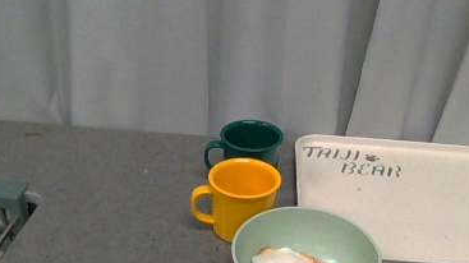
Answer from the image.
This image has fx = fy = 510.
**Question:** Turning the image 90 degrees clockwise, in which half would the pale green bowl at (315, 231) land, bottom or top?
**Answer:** bottom

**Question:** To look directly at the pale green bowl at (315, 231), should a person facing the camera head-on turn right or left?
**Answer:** left

